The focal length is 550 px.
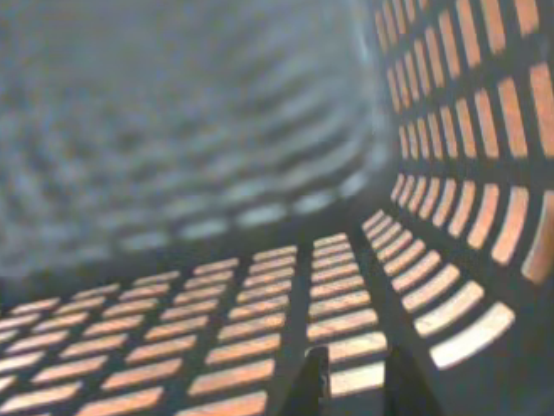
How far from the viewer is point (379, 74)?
0.342 m

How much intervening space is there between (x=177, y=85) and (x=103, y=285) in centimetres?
13.7

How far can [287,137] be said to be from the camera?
1.160 ft

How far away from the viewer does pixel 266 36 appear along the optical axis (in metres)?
0.348

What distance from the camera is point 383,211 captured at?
1.110ft

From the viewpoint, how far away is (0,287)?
0.382m

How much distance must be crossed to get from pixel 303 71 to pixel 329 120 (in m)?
0.035

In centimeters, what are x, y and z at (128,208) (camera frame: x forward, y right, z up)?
(36.8, -9.2, 0.1)

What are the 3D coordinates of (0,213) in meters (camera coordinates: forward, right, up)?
(0.376, -0.170, -0.002)

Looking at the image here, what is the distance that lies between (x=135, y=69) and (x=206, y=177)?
3.19 inches

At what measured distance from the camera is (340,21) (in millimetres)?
343

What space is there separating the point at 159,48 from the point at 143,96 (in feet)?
0.106

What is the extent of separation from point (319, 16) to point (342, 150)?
8.8 centimetres

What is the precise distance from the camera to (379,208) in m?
0.346

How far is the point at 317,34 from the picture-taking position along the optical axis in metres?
0.345

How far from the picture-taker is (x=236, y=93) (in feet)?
1.162

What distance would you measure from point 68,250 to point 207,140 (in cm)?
11.3

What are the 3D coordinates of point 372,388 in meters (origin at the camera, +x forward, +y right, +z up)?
(0.108, 0.019, -0.035)
